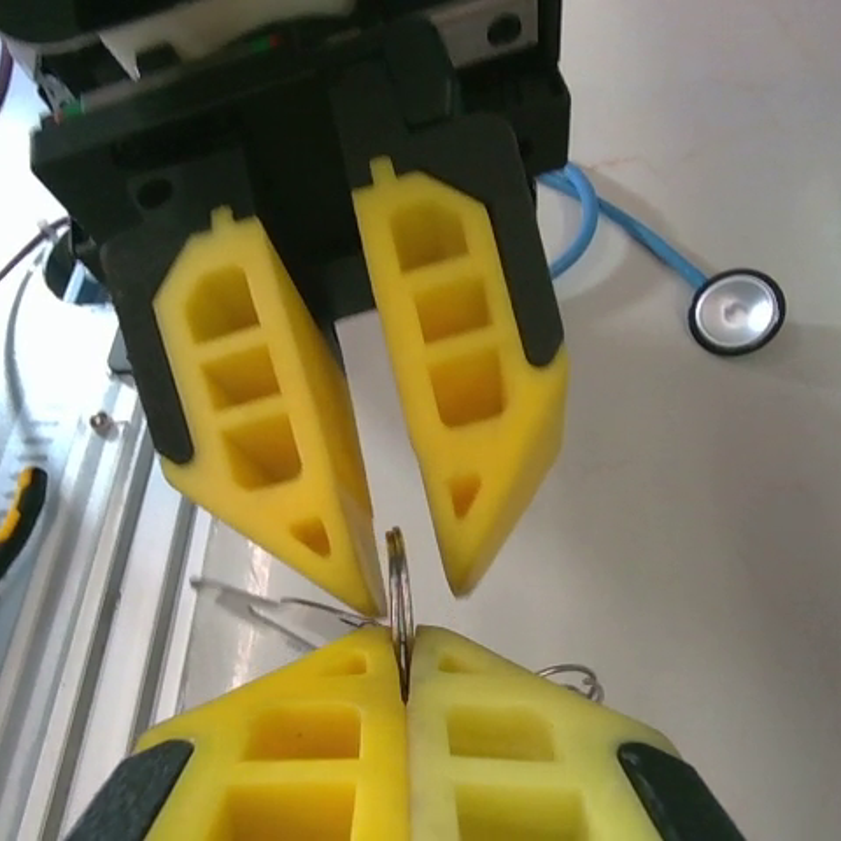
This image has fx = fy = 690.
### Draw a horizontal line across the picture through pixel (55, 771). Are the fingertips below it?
No.

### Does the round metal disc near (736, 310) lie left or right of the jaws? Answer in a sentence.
Relative to my fingers, the round metal disc near (736, 310) is on my right.

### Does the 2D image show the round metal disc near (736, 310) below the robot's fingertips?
No.

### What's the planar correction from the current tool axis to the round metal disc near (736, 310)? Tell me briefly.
Shift 0.171 m to the right and 0.036 m down.

